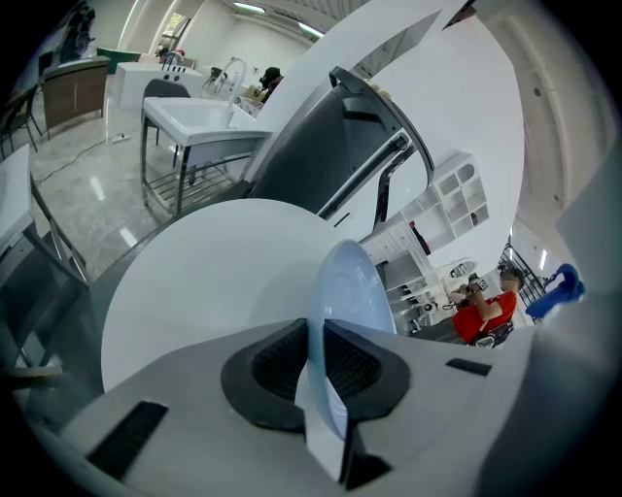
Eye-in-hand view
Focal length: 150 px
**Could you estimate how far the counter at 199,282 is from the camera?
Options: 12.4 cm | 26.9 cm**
12.4 cm

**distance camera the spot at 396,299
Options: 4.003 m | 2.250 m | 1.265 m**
2.250 m

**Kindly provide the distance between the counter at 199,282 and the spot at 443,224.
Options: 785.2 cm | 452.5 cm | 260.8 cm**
260.8 cm

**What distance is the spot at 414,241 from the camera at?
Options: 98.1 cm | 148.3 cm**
148.3 cm

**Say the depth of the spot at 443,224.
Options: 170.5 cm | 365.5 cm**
170.5 cm

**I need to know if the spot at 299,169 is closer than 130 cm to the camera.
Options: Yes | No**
Yes

